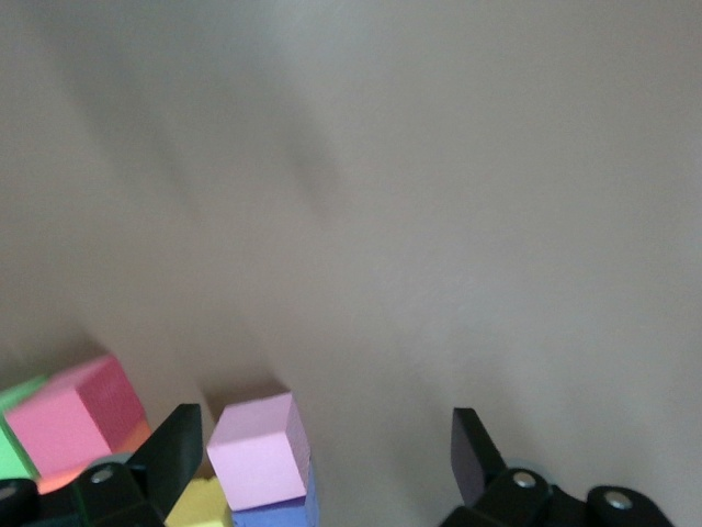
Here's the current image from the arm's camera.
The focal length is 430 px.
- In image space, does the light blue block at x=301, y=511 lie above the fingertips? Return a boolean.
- false
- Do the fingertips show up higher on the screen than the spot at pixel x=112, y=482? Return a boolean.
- true
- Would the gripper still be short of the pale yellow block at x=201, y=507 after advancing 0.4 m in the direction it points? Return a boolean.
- false
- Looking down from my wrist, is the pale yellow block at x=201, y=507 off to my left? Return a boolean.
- true
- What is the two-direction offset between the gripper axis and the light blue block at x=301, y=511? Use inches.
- 1.3 in left, 5.7 in down
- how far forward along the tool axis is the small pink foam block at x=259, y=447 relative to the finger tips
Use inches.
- roughly 5.9 in
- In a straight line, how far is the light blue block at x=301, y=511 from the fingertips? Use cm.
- roughly 21.5 cm
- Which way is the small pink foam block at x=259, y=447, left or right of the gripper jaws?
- left
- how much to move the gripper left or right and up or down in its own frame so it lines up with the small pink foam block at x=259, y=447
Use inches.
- 2.4 in left, 3.4 in down
